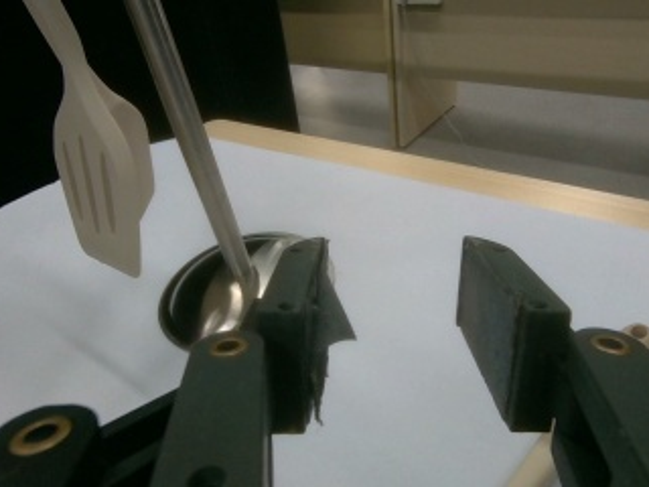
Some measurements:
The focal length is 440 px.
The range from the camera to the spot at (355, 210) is 0.454 metres.
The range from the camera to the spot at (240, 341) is 0.073 metres.
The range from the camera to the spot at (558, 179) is 1.659 metres.
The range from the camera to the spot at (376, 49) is 1.783 metres.
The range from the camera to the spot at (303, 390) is 0.077 metres.
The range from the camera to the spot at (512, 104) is 2.257 metres.
